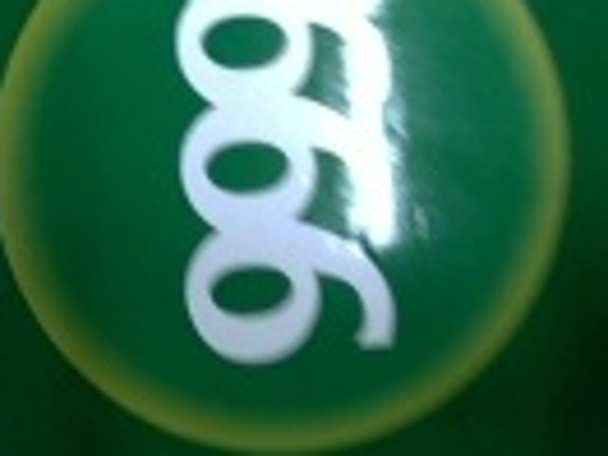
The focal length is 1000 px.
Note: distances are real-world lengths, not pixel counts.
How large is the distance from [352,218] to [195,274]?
0.015 metres

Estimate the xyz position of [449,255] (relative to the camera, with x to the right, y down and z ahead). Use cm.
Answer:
(1.3, 0.2, 9.8)

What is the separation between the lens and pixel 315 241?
0.095 meters

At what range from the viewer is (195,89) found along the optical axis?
0.298 feet

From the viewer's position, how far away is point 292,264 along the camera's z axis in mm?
94

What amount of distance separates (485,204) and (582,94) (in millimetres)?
14

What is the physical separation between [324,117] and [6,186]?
0.098ft

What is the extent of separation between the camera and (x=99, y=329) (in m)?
0.092

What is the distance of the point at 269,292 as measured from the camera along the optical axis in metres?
0.094

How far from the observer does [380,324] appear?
0.318ft

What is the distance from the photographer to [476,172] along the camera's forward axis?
97 millimetres

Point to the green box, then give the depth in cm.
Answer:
[260, 149], 9.3 cm

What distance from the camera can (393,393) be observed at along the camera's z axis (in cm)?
9.8

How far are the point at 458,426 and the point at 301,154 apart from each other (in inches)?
1.19

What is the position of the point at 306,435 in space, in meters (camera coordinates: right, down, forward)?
(0.000, 0.019, 0.097)
